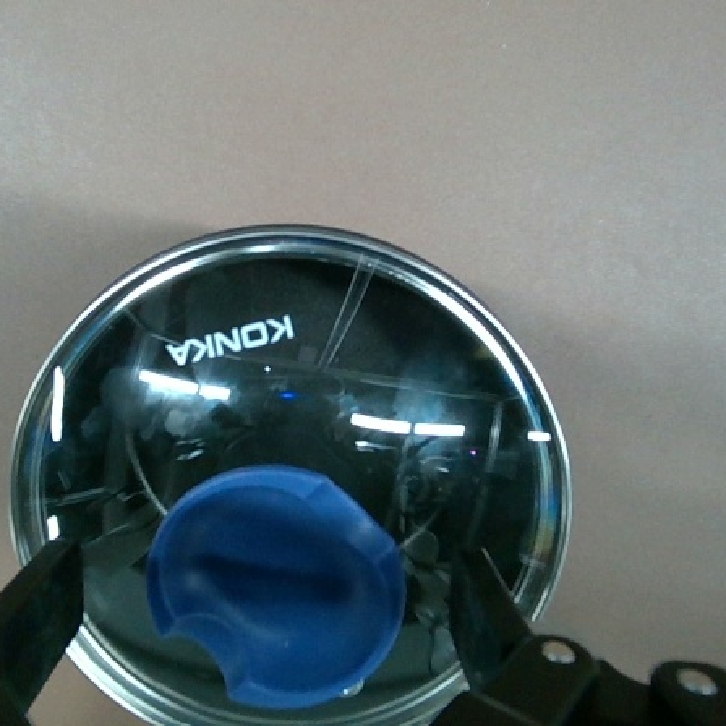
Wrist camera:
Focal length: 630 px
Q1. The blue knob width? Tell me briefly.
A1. In reality, the blue knob is 6.2 centimetres wide.

